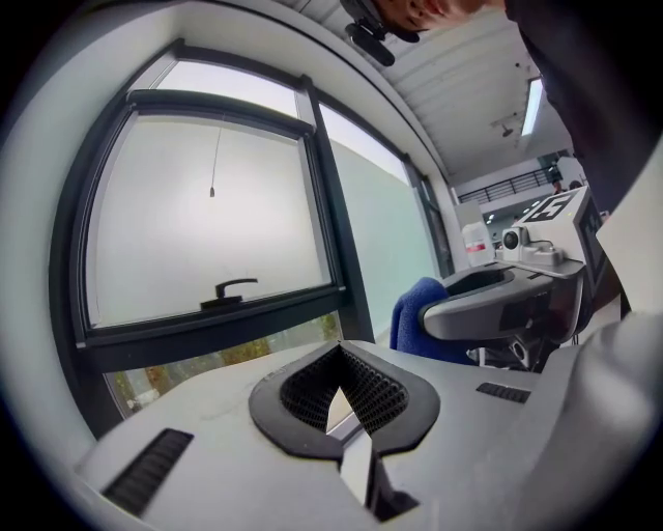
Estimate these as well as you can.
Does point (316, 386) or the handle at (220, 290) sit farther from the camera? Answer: The handle at (220, 290)
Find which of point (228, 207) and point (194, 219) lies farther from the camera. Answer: Point (228, 207)
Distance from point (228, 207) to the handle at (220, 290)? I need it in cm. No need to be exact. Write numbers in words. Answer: Twenty-seven centimetres
